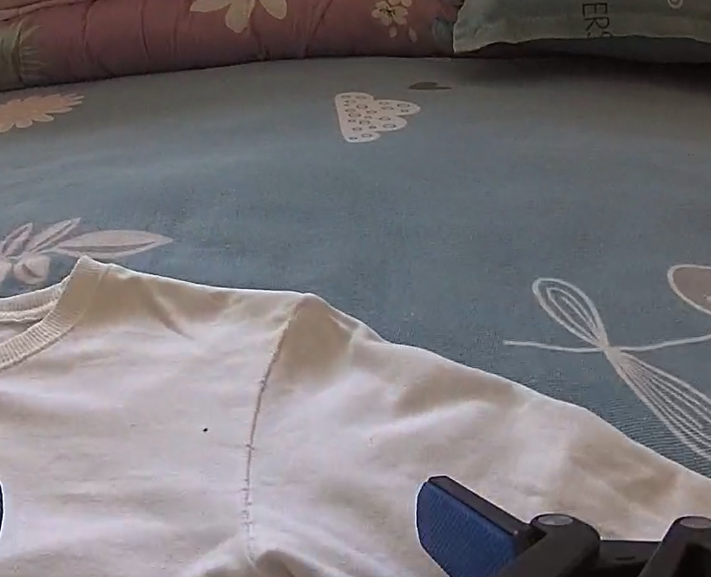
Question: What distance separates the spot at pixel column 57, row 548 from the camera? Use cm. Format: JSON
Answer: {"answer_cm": 15.9}

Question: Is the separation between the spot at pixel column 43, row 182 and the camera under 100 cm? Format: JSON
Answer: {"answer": true}

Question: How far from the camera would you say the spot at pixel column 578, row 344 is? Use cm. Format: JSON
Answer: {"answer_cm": 26.1}

